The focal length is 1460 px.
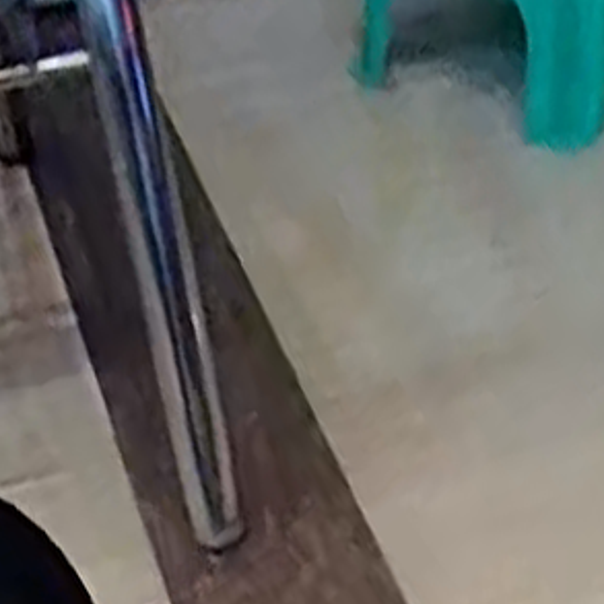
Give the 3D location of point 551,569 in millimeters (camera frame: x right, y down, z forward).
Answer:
(191, 205, 1108)

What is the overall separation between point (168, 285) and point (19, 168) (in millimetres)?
441

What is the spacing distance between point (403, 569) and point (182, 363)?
0.231m

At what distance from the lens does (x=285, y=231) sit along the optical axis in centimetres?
143.5

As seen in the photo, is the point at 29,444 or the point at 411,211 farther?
the point at 411,211

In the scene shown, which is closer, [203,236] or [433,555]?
[433,555]

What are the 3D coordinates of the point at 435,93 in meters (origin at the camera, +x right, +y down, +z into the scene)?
(0.142, -0.220, 1.540)

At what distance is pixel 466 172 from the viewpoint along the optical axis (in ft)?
4.771

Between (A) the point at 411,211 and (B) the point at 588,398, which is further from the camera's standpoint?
(A) the point at 411,211

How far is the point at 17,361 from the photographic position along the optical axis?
1196mm

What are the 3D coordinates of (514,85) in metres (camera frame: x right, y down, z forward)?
(0.222, -0.226, 1.518)

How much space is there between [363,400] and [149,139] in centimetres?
30.5

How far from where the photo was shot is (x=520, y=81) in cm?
151.6

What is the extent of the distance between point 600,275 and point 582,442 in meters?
0.190

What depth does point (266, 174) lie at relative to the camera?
1511mm

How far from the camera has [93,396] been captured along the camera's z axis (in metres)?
1.104

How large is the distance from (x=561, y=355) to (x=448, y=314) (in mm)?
115

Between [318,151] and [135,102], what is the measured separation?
0.556 m

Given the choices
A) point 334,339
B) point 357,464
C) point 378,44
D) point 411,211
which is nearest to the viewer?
point 357,464

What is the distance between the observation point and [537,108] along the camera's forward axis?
148.6cm

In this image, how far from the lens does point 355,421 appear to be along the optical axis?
1.181 metres

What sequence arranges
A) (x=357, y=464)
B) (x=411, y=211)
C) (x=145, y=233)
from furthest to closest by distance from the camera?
1. (x=411, y=211)
2. (x=357, y=464)
3. (x=145, y=233)

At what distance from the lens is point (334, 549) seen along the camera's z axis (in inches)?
40.02
